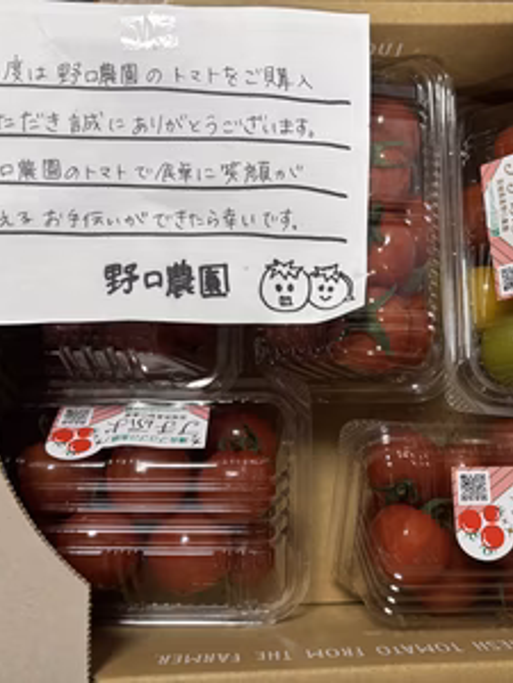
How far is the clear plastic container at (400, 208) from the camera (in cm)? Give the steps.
Edges: (374, 59), (354, 398)
Real size: about 15.2 cm
Size in the image = sqrt((374 - 354)^2 + (398 - 59)^2) = 340 px
Focal length: about 680 px
Distance from the camera = focal length * real size / size in the image = 680 * 15.2 / 340 = 30.4 cm
